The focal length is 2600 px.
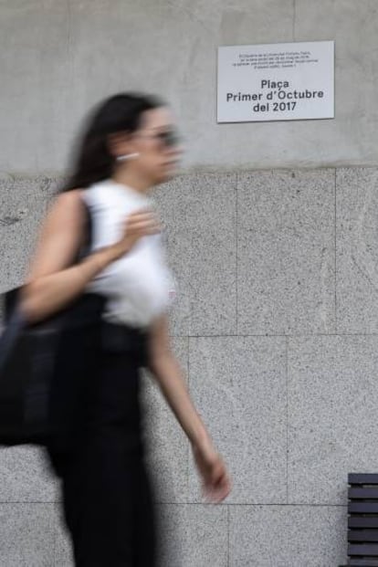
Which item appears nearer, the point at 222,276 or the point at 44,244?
the point at 44,244

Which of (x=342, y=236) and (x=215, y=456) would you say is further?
(x=342, y=236)

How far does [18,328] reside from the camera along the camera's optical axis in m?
5.30

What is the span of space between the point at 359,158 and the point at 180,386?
7811mm

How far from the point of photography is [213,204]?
46.0 feet

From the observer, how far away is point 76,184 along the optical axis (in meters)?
5.83

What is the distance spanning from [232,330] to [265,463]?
0.74m

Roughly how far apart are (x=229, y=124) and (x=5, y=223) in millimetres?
1402

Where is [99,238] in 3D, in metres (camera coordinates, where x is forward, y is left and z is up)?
(5.62, 0.19, 0.10)

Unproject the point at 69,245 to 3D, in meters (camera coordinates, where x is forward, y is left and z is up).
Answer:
(5.52, 0.25, 0.08)

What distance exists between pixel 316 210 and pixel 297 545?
5.86 ft

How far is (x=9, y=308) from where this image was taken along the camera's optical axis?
5361mm

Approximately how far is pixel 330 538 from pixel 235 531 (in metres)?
0.51

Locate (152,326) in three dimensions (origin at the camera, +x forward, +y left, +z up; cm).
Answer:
(582, 8, -10)

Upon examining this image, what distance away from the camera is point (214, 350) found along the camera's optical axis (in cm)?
1377

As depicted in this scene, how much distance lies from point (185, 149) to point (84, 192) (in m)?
8.47

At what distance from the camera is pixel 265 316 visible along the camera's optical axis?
45.0 ft

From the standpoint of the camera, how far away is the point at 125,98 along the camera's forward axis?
596 centimetres

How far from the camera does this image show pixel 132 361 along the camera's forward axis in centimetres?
554

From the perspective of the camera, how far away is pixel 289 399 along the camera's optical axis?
13.6 m
